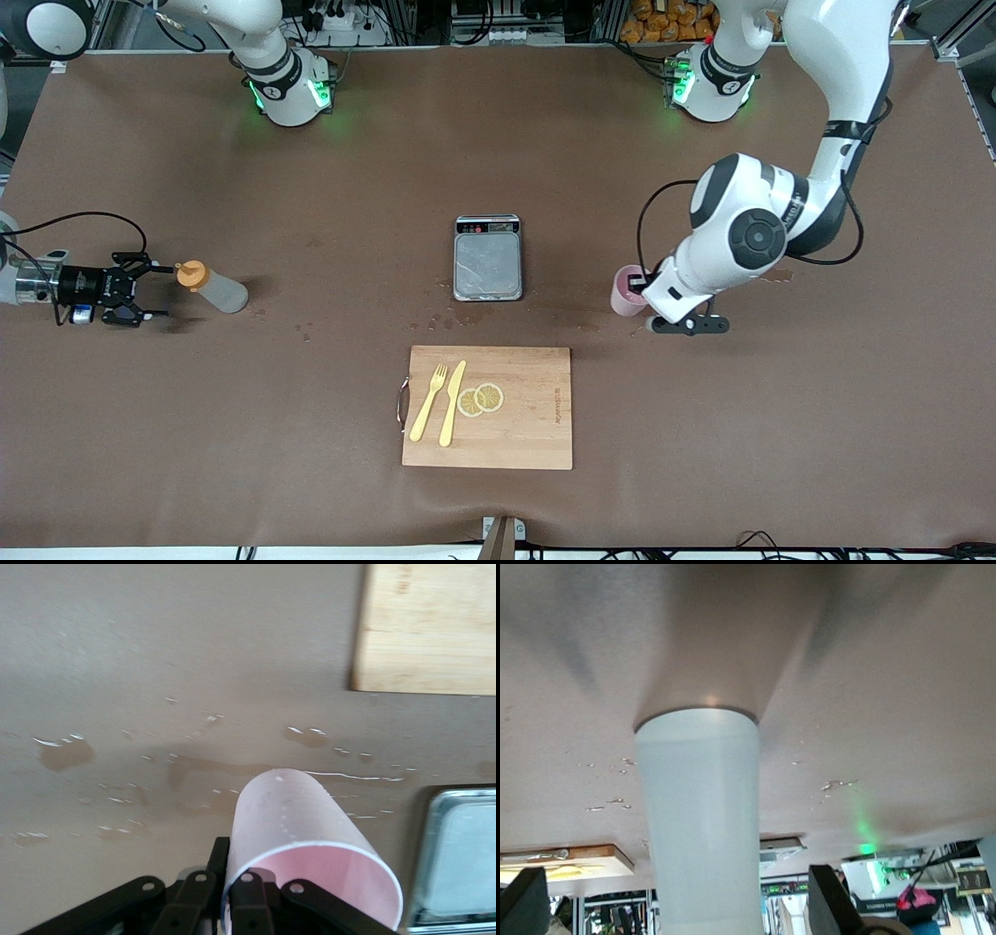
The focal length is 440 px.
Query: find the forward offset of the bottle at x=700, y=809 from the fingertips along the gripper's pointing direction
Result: 2.0 in from the fingertips.
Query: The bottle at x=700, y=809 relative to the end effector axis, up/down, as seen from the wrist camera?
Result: Moving 0.2 in up aligns it.
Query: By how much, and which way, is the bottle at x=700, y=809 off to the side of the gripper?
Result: Roughly 0.3 in to the right.
